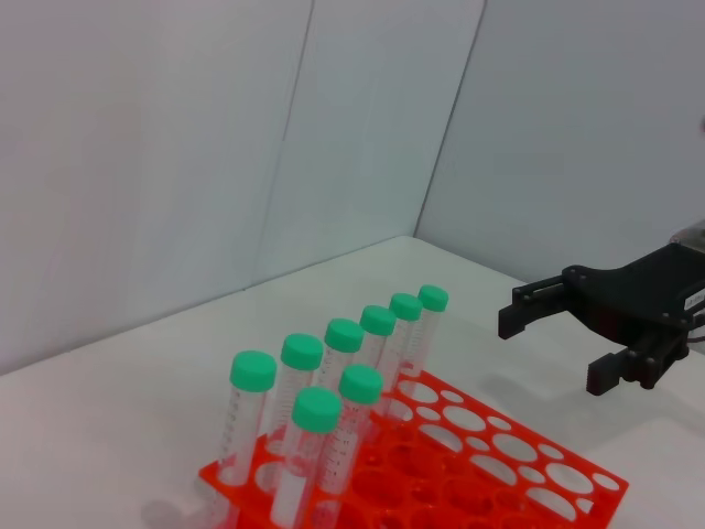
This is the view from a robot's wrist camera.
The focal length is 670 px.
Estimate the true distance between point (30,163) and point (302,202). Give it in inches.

12.6 in

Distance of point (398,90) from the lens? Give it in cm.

77.4 cm

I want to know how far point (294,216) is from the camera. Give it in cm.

68.3 cm

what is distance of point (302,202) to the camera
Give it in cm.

68.5 cm

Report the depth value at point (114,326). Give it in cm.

50.9 cm

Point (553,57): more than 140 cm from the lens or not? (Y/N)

N

